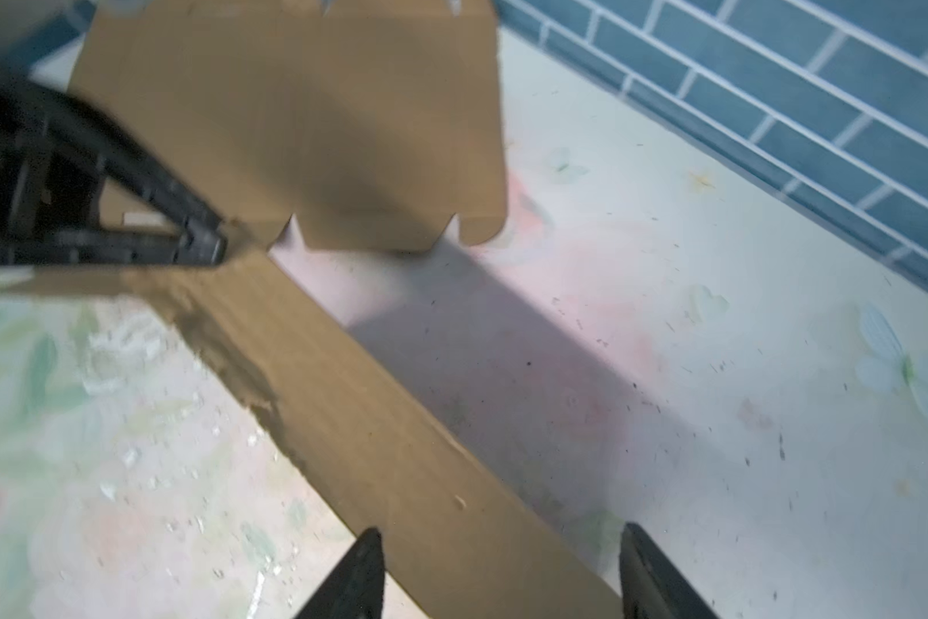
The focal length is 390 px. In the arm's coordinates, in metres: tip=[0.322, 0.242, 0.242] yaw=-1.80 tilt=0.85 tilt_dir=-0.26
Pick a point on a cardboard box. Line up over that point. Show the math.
Cardboard box: pixel (488, 570)
Going straight down, the gripper lands at: (486, 529)
Offset right in the picture ≈ 0.001 m
Offset up in the picture ≈ -0.012 m
Picture right, in the arm's axes = (cos(yaw), sin(yaw)) = (cos(-1.80), sin(-1.80)) = (-0.227, -0.974)
Picture up, in the arm's axes = (-sin(yaw), cos(yaw)) = (0.974, -0.227)
Move = offset right × picture right + offset up × picture up = 0.001 × (-0.227, -0.974) + (-0.012) × (0.974, -0.227) = (-0.012, 0.002) m
New position = tip + move = (0.322, 0.242) + (-0.012, 0.002) = (0.310, 0.244) m
Distance to move = √((-0.012)² + 0.002²) = 0.012 m
Lined up to begin with (within 0.02 m)? 0.012 < 0.02, so yes
